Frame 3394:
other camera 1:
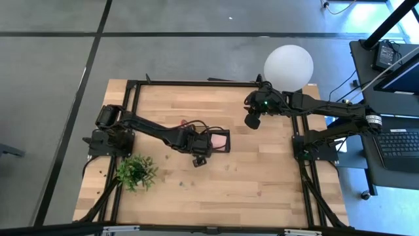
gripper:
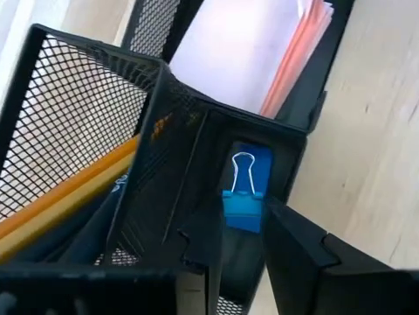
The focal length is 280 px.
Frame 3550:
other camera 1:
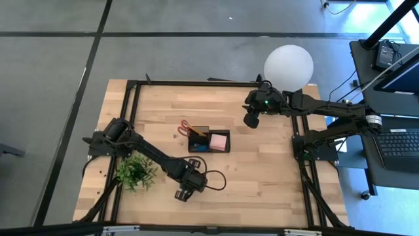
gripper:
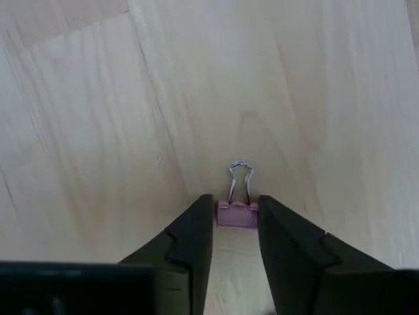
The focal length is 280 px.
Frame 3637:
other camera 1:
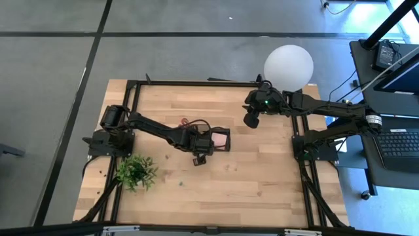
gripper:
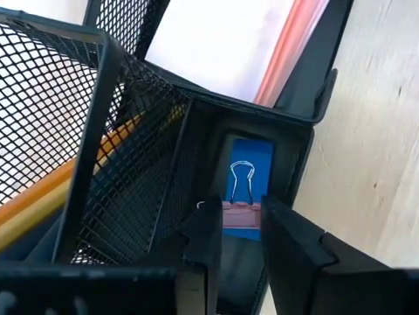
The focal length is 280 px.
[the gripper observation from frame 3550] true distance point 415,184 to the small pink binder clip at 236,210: 6.8 centimeters
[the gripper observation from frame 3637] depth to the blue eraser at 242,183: 13.9 centimeters
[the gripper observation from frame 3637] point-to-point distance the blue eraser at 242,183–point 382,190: 7.2 centimeters
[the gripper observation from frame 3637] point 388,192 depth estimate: 14.2 centimeters
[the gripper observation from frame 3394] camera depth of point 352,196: 17.0 centimeters
